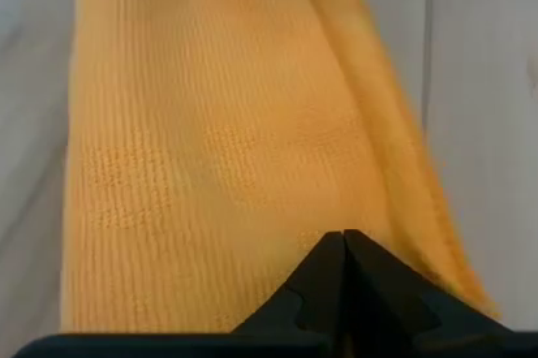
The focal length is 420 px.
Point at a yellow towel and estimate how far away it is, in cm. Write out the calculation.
Position in the image: (246, 146)
Edges: (69, 134), (420, 134)
Apparent size = 420 - 69 = 351 px
Physical size ~ 11.0 cm
Depth = focal length * physical size / apparent size = 420 * 11.0 / 351 = 13.2 cm
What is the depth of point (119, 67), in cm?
14.1
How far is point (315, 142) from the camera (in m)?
0.134
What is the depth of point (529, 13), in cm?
19.7
